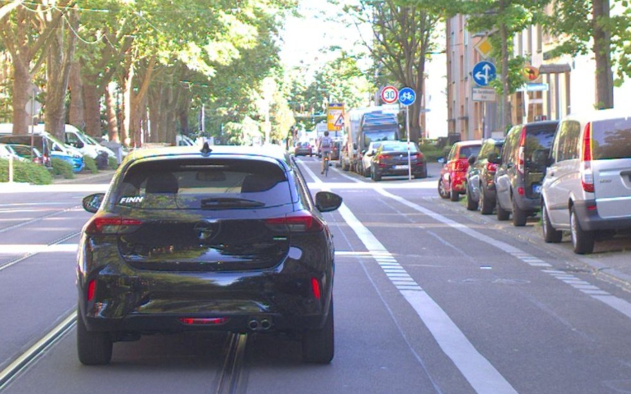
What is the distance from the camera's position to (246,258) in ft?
45.0

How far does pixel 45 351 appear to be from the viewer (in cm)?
1592

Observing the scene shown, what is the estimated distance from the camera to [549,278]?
975 inches

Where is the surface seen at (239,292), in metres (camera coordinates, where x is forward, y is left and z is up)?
(13.59, 0.47, -0.58)

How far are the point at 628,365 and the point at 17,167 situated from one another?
61.0 metres

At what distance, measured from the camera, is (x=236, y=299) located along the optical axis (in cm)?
1361

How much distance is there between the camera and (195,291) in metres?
13.6

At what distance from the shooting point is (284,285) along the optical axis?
1381 centimetres

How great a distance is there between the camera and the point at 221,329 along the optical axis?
44.5 ft

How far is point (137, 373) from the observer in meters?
14.3

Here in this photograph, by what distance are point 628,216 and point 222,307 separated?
15.4 metres

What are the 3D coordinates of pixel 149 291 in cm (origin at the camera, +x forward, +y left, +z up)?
(1358, 102, -58)

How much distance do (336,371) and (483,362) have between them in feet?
5.24

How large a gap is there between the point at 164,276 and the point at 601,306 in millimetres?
7777

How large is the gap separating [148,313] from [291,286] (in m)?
0.90

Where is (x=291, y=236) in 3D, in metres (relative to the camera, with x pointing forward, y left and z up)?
(13.70, 0.15, -0.24)

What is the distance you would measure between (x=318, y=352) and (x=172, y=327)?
1066 mm

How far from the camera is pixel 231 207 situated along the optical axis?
13764mm
